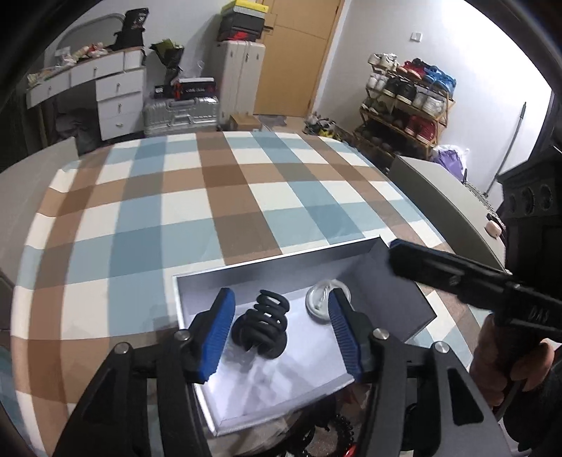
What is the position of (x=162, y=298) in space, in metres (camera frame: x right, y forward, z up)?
(-0.108, 0.170, -0.053)

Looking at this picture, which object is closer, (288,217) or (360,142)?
(288,217)

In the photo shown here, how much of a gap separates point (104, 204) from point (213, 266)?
199 mm

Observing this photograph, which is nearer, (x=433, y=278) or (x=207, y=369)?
(x=207, y=369)

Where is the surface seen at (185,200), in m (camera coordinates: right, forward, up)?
(-0.127, 0.262, 0.052)

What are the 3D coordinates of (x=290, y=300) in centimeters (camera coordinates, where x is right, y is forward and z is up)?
(0.8, 19.8, -5.6)

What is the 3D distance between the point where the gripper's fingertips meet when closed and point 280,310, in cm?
1.9

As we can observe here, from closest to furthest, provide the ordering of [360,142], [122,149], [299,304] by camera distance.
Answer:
[299,304]
[122,149]
[360,142]

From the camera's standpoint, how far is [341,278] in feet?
0.733

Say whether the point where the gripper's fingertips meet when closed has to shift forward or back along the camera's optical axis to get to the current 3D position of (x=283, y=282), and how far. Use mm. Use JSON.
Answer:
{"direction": "forward", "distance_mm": 50}

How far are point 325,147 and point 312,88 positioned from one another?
205.6cm

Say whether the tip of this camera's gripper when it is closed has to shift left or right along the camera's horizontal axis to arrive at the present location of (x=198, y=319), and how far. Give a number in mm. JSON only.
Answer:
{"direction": "left", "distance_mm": 36}

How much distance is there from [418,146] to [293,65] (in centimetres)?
146.7

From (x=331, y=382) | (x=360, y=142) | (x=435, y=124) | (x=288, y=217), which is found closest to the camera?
(x=331, y=382)

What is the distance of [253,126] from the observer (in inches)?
49.65

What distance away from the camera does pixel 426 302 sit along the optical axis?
146mm

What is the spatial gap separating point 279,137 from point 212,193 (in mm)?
275

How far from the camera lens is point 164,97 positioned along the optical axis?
0.967 m

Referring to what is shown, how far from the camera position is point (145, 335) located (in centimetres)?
14.3

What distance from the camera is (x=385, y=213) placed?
0.347m

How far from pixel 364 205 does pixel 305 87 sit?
224.0 centimetres

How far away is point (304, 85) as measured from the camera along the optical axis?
6.174 ft

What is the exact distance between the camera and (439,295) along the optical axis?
0.243 metres

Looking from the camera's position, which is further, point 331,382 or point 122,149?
point 122,149

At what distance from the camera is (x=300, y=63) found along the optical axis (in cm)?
165.8

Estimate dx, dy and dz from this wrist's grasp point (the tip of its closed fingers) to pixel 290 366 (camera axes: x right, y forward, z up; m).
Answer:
(0.007, 0.024, -0.068)

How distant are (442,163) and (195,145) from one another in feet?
4.507
